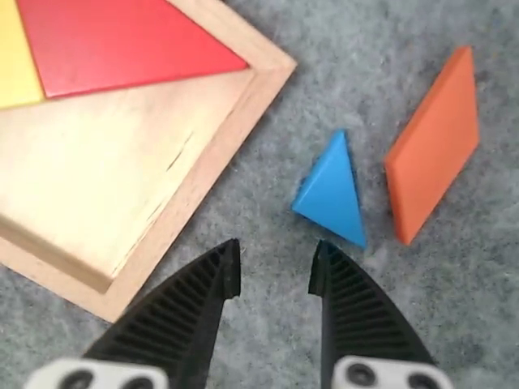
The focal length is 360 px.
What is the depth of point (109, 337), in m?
0.082
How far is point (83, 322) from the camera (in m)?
0.151
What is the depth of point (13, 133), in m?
0.130
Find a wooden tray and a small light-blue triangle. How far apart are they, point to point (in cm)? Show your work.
Wooden tray: pixel (107, 173), depth ≈ 13.6 cm
Small light-blue triangle: pixel (327, 200), depth ≈ 13.8 cm
Difference in the image plane ≈ 8.3 cm
Depth difference = 13.8 - 13.6 = 0.2 cm
Distance = √(difference in the image plane² + depth difference²) = √(8.3² + 0.2²) = 8.3 cm
